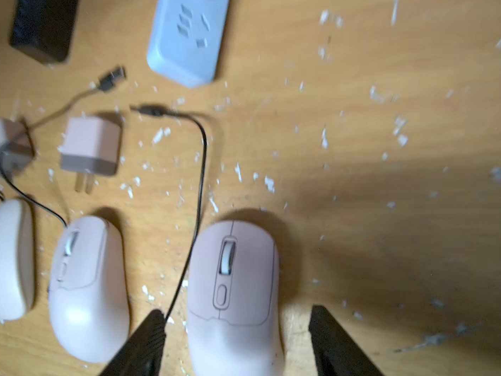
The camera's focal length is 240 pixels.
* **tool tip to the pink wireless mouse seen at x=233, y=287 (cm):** 4
